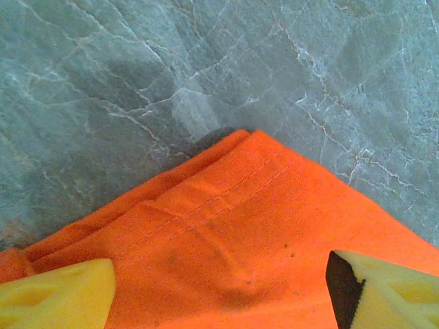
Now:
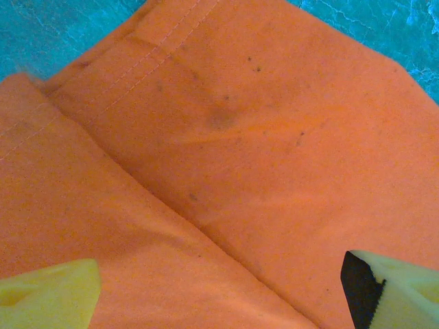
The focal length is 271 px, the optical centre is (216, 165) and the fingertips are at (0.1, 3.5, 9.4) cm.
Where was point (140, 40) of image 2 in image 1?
[161, 210]
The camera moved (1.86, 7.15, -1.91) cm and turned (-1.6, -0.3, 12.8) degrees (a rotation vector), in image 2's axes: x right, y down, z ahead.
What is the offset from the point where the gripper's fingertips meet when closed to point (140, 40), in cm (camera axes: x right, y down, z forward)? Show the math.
In image 1: (161, 210)
Lens distortion: small
Without the rotation = (161, 210) rotated by (1.6, 0.3, -12.8) degrees = (173, 213)
Parallax in y = 213 - 40 = 173 px
Pixels from centre = 213 - 165 = 48 px
Depth = (focal length * move down - pixels from centre * move ahead) / parallax = (271 * 7.15 - 48 * (-1.91)) / 173 = (1937.65 - (-91.68)) / 173 = 2029.33 / 173 = 11.7 cm
Right of the camera = (x - centre x) * depth / focal length = (140 - 216) * 11.7 / 271 = -3.3 cm
Down from the camera = (y - centre y) * depth / focal length = (40 - 165) * 11.7 / 271 = -5.4 cm
Offset = (right, down, depth) - fingertips = (-3.3, -5.4, 11.7) - (0.1, 3.5, 9.4) = (-3.4, -8.9, 2.3) cm
Is that point where the fingertips would close? no
